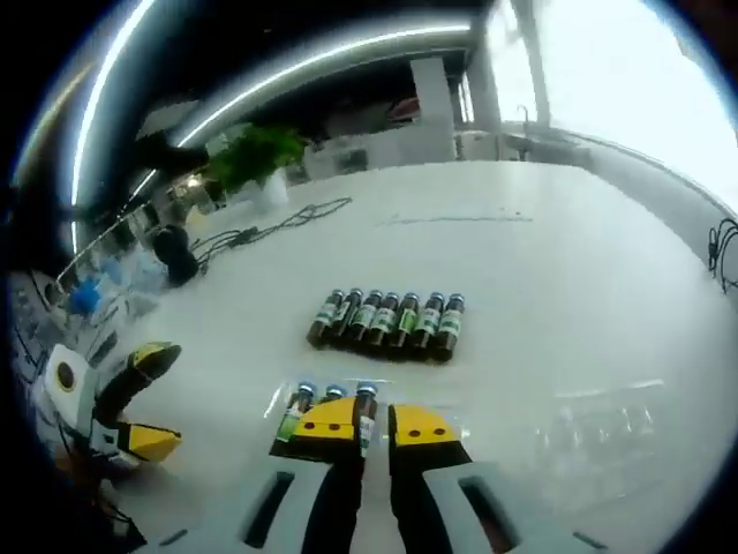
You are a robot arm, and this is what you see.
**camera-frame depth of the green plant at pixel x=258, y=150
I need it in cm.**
It's about 60.6 centimeters away.

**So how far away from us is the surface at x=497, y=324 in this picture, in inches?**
Looks like 8.0 inches.

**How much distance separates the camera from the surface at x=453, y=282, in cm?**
That's 26.4 centimeters.

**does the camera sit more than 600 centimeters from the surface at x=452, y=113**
No

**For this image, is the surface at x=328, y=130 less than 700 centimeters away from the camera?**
Yes

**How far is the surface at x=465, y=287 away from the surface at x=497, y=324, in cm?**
About 6.1 centimeters apart.

